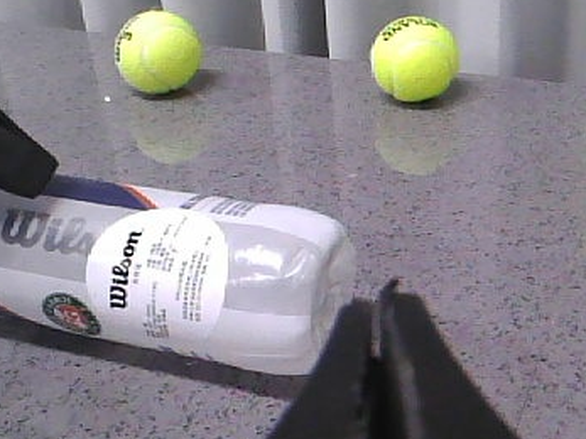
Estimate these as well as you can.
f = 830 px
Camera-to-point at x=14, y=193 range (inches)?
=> 15.2
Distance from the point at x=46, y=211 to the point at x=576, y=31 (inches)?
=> 18.6
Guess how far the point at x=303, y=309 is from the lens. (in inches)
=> 14.0
